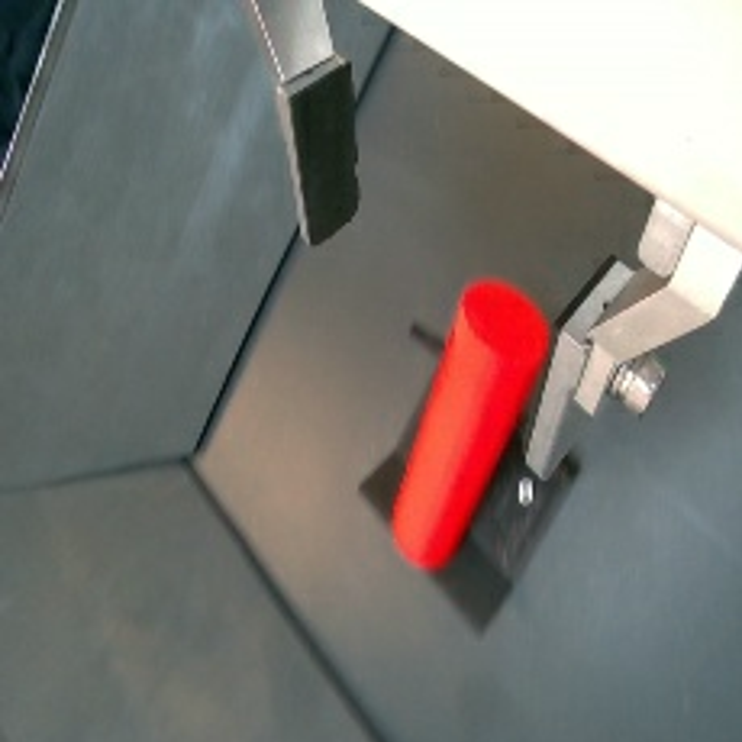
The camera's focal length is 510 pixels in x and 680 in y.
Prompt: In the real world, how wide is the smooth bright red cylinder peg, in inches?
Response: 2.0 inches

